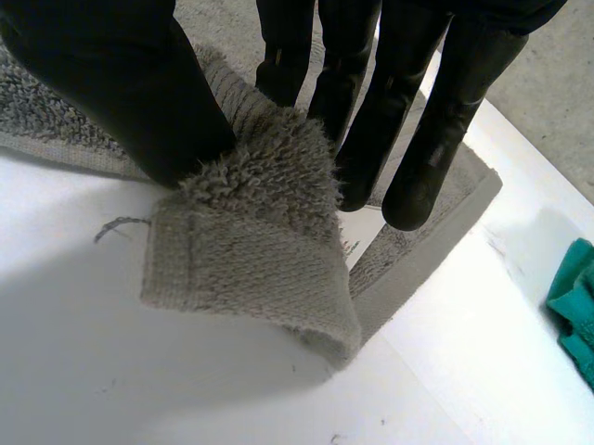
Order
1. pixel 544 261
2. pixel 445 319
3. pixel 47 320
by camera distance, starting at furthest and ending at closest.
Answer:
pixel 544 261, pixel 445 319, pixel 47 320

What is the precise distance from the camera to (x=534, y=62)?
52.9cm

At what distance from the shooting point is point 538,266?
0.971 feet

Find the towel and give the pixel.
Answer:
(251,260)

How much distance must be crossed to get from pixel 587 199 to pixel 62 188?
0.673m

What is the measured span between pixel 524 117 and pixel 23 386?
662 mm

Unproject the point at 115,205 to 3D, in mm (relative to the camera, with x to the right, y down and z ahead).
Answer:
(-65, -5, 133)

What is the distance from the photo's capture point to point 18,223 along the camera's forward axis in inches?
4.43

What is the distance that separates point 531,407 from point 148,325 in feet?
0.646

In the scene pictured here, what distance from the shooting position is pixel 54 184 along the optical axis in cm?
12.6

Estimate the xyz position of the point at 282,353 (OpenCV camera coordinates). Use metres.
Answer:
(-0.004, 0.049, 0.134)

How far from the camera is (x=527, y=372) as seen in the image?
206 millimetres

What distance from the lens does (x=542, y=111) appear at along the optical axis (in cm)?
54.3

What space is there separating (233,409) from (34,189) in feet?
0.320

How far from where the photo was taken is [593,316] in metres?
0.226

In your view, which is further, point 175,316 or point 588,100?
point 588,100

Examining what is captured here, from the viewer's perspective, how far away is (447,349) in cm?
18.2
